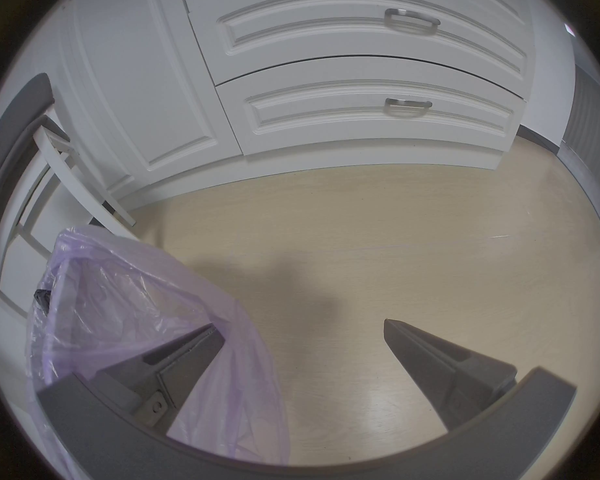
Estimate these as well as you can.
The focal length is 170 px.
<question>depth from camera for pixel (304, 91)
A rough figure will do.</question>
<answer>Pixel (304, 91) sits about 27 cm away.</answer>
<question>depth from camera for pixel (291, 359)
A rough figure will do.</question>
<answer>Pixel (291, 359) sits about 20 cm away.</answer>
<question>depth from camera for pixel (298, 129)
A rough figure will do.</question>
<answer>Pixel (298, 129) sits about 34 cm away.</answer>
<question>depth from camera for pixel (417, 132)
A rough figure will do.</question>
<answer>Pixel (417, 132) sits about 31 cm away.</answer>
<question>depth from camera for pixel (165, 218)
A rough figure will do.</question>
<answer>Pixel (165, 218) sits about 47 cm away.</answer>
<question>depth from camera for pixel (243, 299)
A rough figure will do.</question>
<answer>Pixel (243, 299) sits about 27 cm away.</answer>
